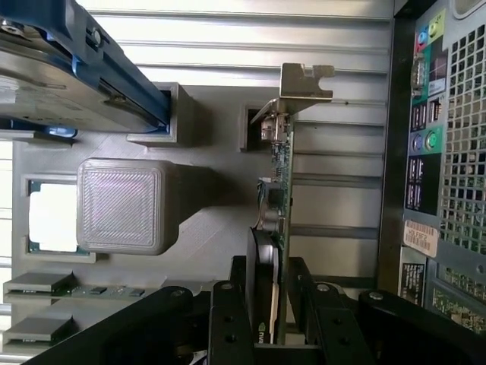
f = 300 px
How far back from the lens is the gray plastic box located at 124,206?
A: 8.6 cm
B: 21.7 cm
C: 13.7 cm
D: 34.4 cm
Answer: A: 8.6 cm
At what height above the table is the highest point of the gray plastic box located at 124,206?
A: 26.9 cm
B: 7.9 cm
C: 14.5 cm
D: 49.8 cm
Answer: C: 14.5 cm
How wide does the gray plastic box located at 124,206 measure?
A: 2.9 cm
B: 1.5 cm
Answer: A: 2.9 cm
